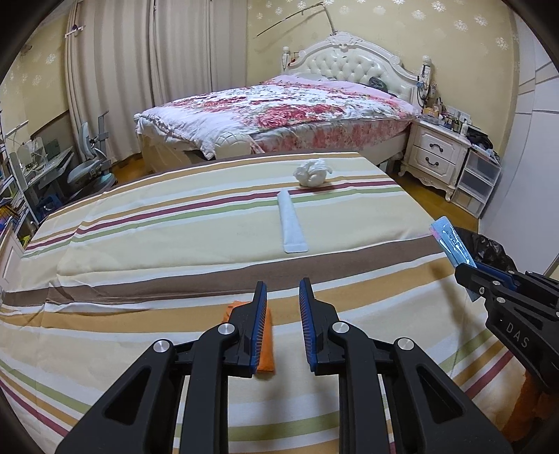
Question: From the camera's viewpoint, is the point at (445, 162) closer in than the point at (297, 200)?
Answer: No.

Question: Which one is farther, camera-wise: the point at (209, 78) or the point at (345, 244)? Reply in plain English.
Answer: Ranking the point at (209, 78) and the point at (345, 244) by depth, the farther comes out as the point at (209, 78).

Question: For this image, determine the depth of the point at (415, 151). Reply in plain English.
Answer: As far as I can tell, the point at (415, 151) is 1.42 metres from the camera.

